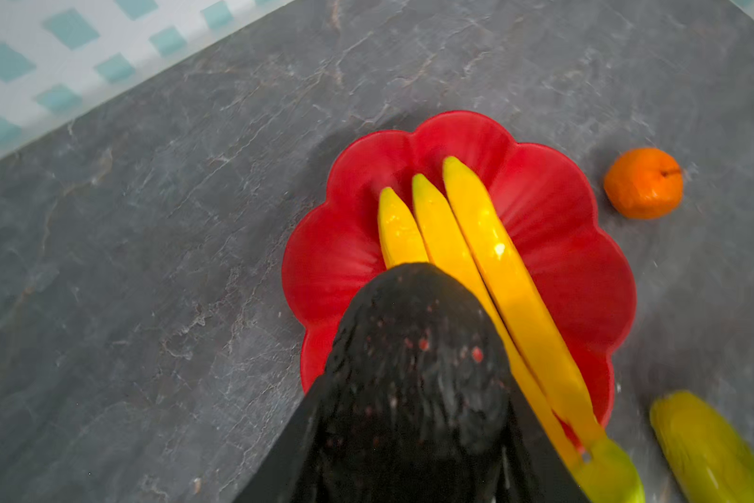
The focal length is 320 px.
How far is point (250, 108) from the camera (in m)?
0.323
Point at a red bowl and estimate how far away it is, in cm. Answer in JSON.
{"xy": [539, 188], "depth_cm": 27.3}
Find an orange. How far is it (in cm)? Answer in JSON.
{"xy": [644, 179], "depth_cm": 27.1}
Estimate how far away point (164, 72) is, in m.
0.331
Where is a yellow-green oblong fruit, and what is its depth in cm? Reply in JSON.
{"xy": [716, 467], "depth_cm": 20.9}
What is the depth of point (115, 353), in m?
0.256
